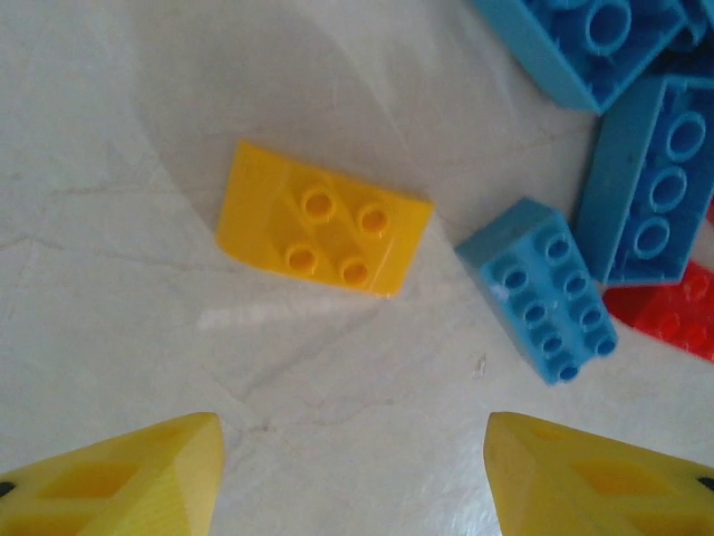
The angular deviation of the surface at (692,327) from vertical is 85°.
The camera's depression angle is 64°.
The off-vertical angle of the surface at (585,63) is 85°.
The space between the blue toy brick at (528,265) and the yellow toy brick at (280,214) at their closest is 21 millimetres.
